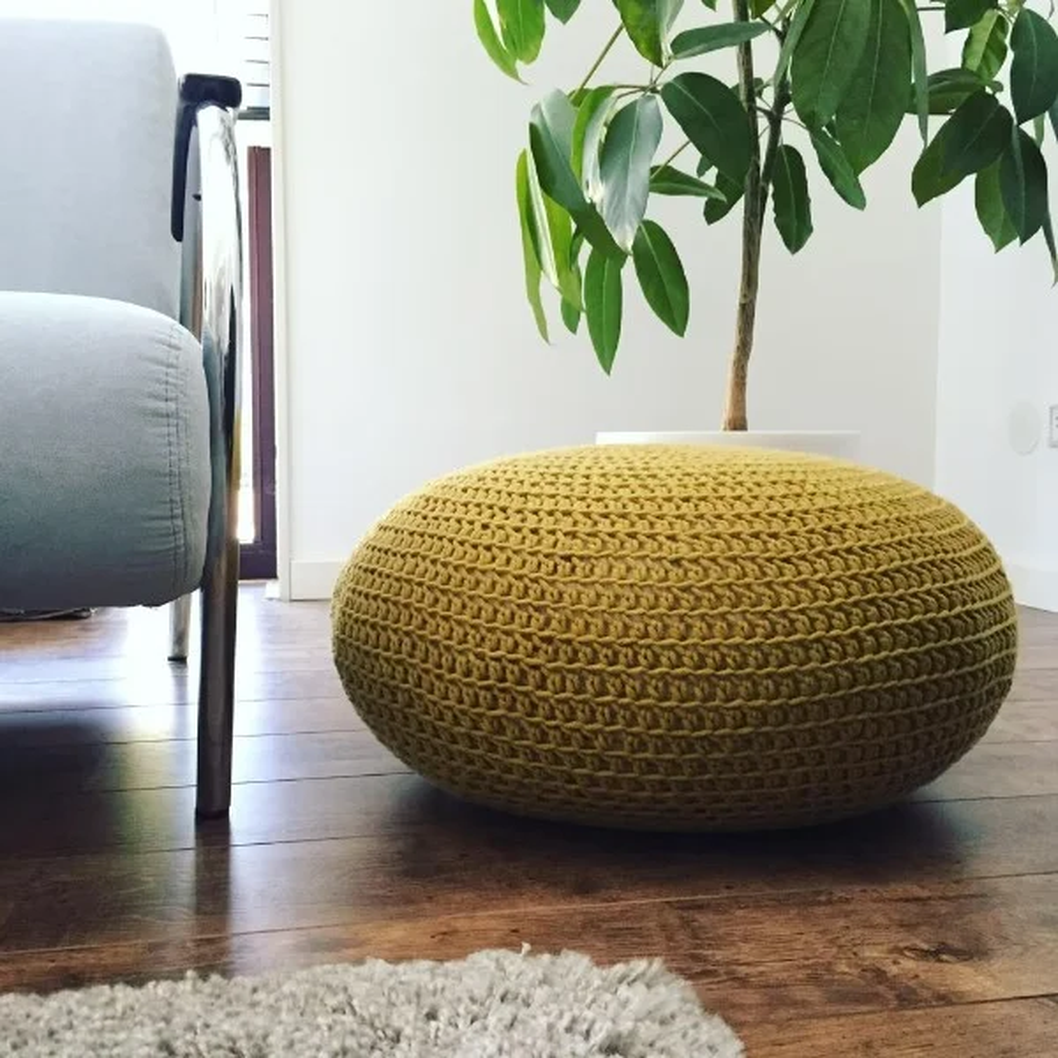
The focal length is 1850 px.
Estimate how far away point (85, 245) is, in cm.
199.4
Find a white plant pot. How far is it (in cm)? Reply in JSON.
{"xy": [755, 441], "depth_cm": 204.2}
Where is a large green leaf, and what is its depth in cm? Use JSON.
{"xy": [529, 249], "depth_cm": 215.3}
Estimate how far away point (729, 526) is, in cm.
147.4
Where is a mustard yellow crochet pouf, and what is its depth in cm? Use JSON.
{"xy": [678, 637], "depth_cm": 144.0}
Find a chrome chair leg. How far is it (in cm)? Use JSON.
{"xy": [226, 409], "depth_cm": 155.2}
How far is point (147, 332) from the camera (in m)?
1.41
